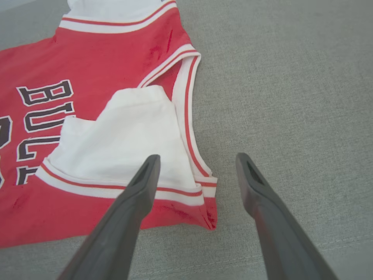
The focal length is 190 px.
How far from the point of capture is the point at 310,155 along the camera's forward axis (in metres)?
0.16

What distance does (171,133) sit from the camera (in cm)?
17.5

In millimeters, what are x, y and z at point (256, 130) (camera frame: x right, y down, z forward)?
(66, -9, 175)

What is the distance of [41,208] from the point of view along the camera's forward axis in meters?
0.18

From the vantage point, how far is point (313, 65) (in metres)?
0.19

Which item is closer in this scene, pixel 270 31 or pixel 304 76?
pixel 304 76

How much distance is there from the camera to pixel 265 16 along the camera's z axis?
233mm

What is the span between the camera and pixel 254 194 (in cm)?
7.7

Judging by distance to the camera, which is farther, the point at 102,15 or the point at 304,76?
the point at 102,15

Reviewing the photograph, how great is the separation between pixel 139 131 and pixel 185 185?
0.07 metres

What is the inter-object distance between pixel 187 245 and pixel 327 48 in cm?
25.1

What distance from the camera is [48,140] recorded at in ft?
0.67

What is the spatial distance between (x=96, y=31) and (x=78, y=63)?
4.5 centimetres

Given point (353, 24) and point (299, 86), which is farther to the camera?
point (353, 24)

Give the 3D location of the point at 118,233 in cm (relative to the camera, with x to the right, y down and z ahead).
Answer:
(-2.3, 3.2, 6.5)

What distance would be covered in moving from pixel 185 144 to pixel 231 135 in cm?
4.5

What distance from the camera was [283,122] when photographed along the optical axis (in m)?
0.17
